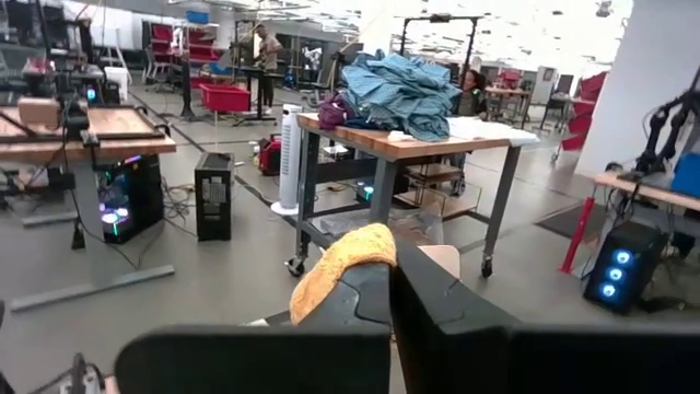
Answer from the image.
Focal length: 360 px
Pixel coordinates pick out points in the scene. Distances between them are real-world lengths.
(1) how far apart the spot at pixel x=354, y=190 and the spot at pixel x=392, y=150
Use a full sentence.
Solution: distance from the spot at pixel x=354, y=190 to the spot at pixel x=392, y=150 is roughly 2.37 m
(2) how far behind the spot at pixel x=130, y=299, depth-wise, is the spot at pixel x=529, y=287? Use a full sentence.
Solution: Along the optical axis, the spot at pixel x=529, y=287 is offset behind the spot at pixel x=130, y=299 by 0.59 m.
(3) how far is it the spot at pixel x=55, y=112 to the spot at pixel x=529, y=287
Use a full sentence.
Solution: distance from the spot at pixel x=55, y=112 to the spot at pixel x=529, y=287 is roughly 2.99 m
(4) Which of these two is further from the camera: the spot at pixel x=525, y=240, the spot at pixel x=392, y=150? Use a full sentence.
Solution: Looking at the spot at pixel x=525, y=240 and the spot at pixel x=392, y=150, the one further back is the spot at pixel x=525, y=240.
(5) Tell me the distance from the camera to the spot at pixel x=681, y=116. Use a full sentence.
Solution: In this image, the depth of the spot at pixel x=681, y=116 is roughly 2.67 m.
